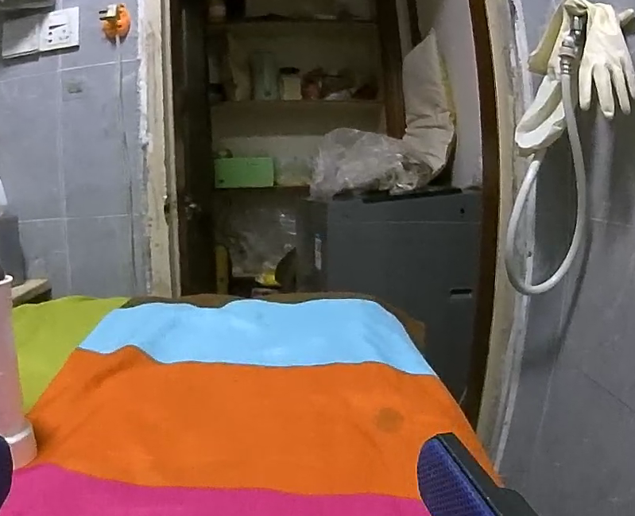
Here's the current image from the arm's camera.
I'd like the distance from the camera to pixel [270, 83]. 2.095 m
Which one is closer to the lens, pixel [528, 420] or pixel [56, 359], in this image? pixel [56, 359]
Between pixel [218, 353] and pixel [327, 220], how much farther out is the latter? 0.795 m
Tell me the distance between the camera and pixel [504, 18]. 0.888 m
Range to pixel [336, 161]? 1.413 m
How distant is pixel [528, 420] from pixel [336, 161]? 0.872 m
